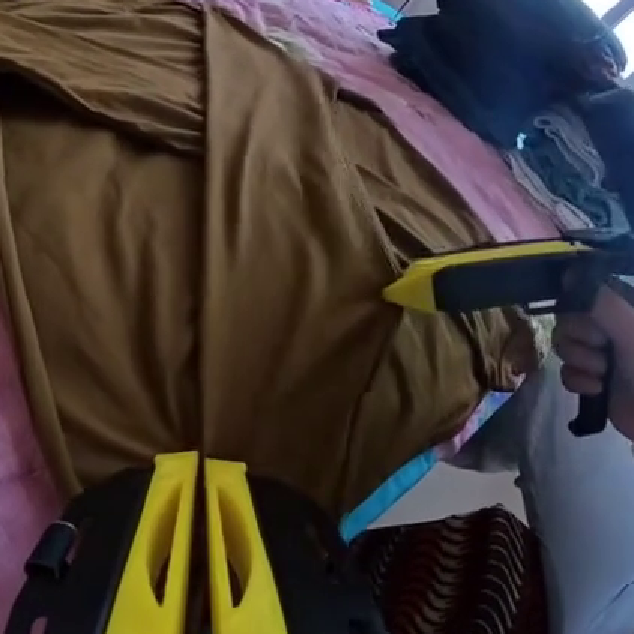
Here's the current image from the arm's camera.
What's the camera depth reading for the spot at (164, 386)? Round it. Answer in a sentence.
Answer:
The distance between the lens and the spot at (164, 386) is 20 cm.
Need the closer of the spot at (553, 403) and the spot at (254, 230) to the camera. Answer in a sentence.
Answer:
Looking at the spot at (553, 403) and the spot at (254, 230), what sits nearer the lens is the spot at (254, 230).
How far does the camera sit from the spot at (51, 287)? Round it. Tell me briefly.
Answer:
The camera depth at the spot at (51, 287) is 19 cm.
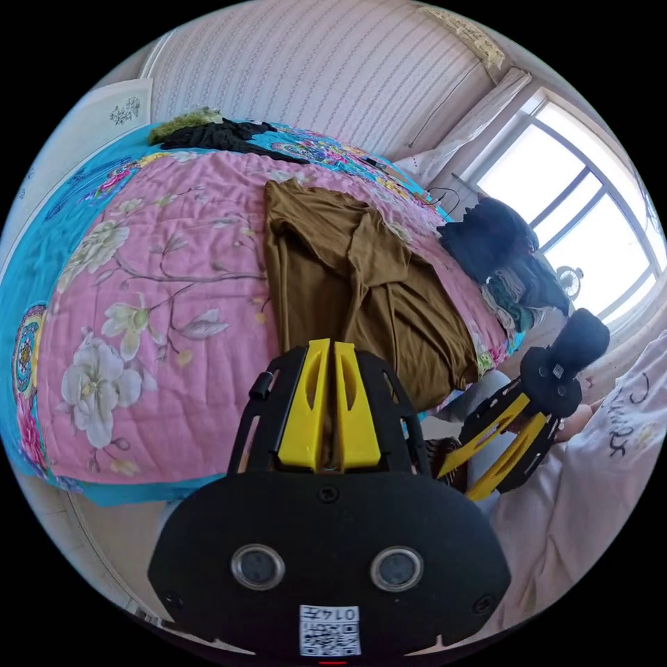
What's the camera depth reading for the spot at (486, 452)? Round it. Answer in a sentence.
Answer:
The distance between the lens and the spot at (486, 452) is 33 cm.
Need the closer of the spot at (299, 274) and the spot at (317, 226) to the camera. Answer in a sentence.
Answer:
Looking at the spot at (299, 274) and the spot at (317, 226), what sits nearer the lens is the spot at (299, 274).
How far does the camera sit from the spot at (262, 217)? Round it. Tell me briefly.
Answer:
The camera depth at the spot at (262, 217) is 34 cm.
